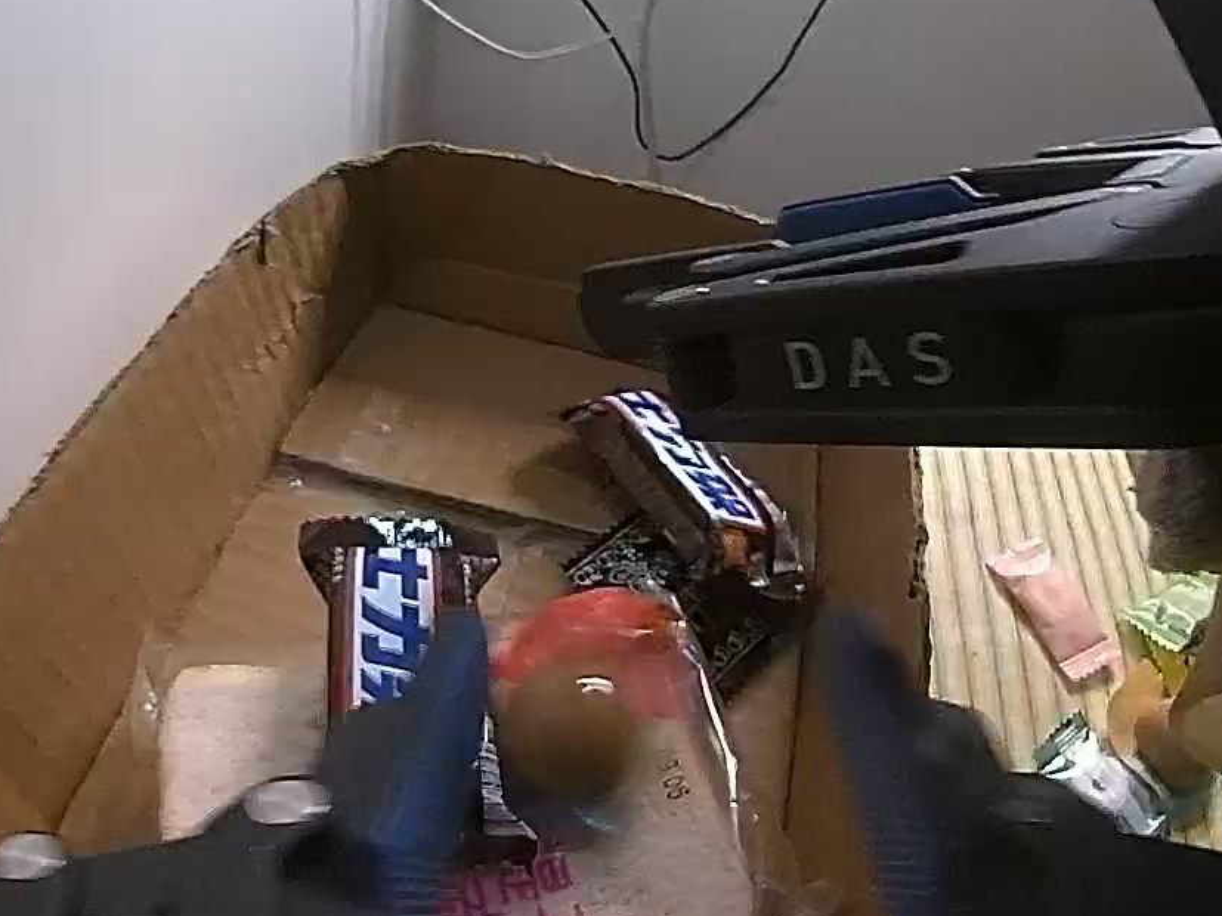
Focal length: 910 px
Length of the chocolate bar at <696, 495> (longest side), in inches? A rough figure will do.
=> Around 3 inches, longest side.
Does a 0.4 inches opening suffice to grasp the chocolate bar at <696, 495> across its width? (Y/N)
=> N.
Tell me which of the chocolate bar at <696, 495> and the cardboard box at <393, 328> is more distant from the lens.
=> Probably the cardboard box.
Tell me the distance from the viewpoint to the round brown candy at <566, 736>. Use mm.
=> Depth: 151 millimeters.
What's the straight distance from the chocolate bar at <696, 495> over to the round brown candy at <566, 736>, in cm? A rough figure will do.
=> I'd say 8 centimeters.
